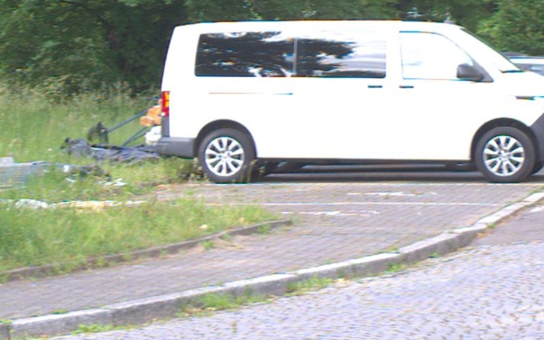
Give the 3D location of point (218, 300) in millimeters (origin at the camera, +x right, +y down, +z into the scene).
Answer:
(-343, 838, 15349)

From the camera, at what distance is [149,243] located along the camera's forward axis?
1816 centimetres

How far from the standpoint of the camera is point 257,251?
18709mm

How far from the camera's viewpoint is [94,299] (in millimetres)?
15399

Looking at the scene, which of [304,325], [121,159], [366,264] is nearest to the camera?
[304,325]

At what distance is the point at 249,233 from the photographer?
19582 millimetres

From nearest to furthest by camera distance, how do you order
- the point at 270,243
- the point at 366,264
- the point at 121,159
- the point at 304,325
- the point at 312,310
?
the point at 304,325 < the point at 312,310 < the point at 366,264 < the point at 270,243 < the point at 121,159

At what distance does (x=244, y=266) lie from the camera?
17.6m

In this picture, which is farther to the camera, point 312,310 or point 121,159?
point 121,159

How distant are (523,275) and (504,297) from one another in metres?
1.69

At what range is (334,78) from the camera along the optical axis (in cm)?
2880

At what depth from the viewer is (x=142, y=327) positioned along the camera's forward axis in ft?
48.6

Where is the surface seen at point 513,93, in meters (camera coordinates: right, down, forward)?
(2.85, -0.90, 28.30)

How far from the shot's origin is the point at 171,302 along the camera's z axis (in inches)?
595

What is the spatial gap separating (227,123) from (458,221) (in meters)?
7.59

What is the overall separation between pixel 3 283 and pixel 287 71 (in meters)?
13.9

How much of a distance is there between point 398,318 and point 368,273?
3518 millimetres

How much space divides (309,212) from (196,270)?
5877 mm

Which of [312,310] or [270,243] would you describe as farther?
[270,243]

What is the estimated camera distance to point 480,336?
41.8 ft

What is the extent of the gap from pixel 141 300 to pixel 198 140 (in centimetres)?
1386

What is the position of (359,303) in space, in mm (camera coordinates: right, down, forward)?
(550, 834, 15108)
